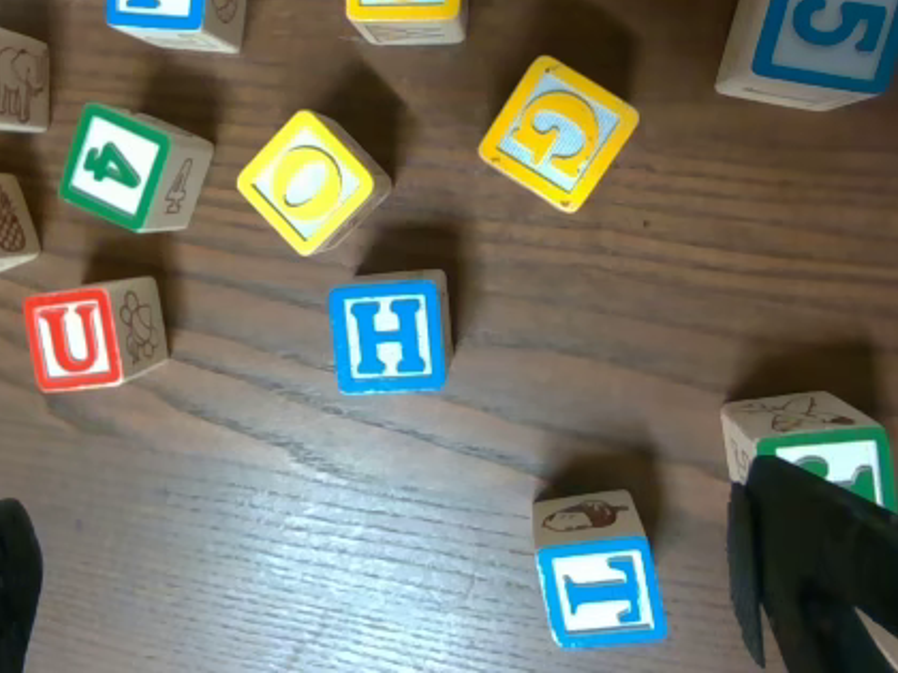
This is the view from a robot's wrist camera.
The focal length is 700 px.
Is the block near (826, 3) positioned less than 30 cm from the arm's fingertips? Reply YES or NO.
YES.
Looking at the image, is the yellow cube near (565, 124) situated on the gripper's left or right?
Right.
How much approach distance remains between the fingertips and the yellow cube near (565, 124)?
10.4 cm.
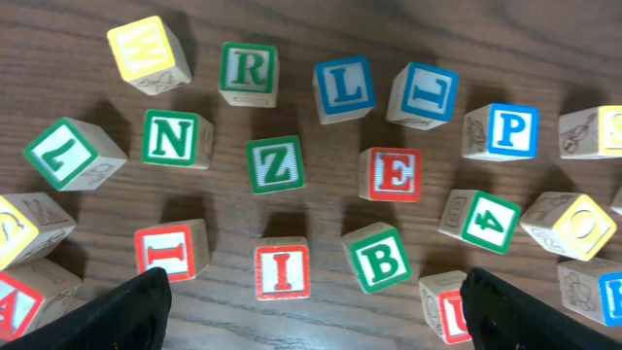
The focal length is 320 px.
Is the block near (148, 52) positioned less than 25 cm from the arm's fingertips? Reply YES or NO.
YES.
Looking at the image, is the small pale wooden cube near (37, 224) situated on the gripper's left or right?
Left.
How much approach distance remains between the fingertips and the small pale wooden cube near (37, 224)?
7.1 cm.
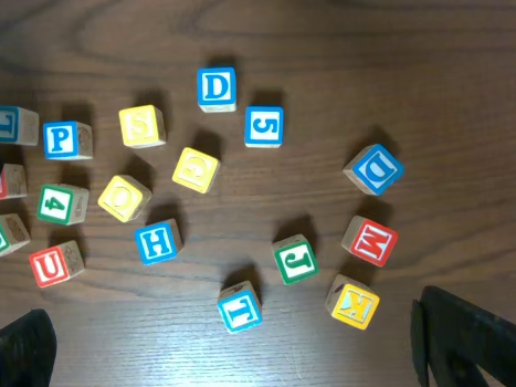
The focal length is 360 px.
Is the block near (372, 170) positioned less than 50 cm from the arm's fingertips? Reply YES or NO.
YES.
Looking at the image, is the yellow cube near (198, 166) situated on the gripper's left or right?
Left.
How much approach distance remains between the fingertips and the yellow cube near (198, 166)?
20.6 cm.
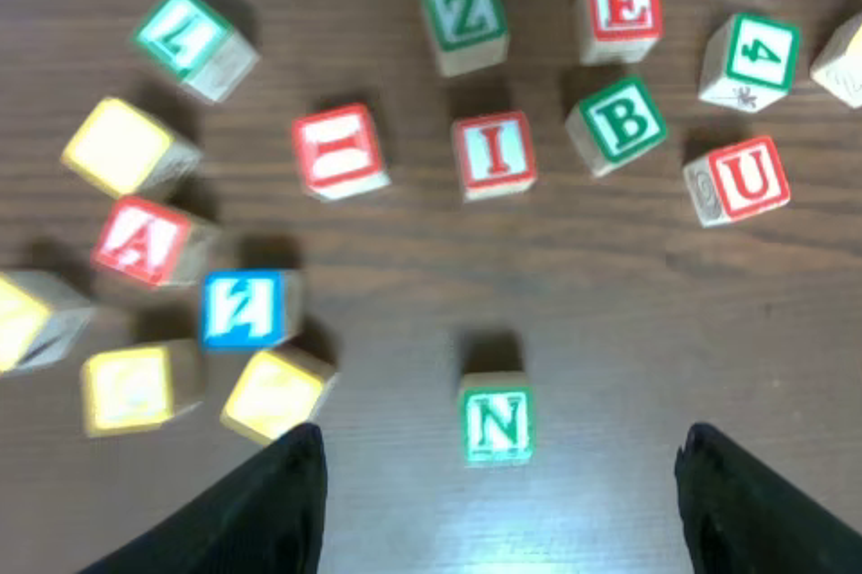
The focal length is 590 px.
Is the block near (18, 315) positioned less than 37 cm from the arm's fingertips? Reply YES or NO.
YES.
Looking at the image, is the small pale wooden cube near (287, 378) situated on the gripper's left or right?
Left.
How much approach distance remains between the fingertips and the small pale wooden cube near (287, 378)?
11.7 cm.
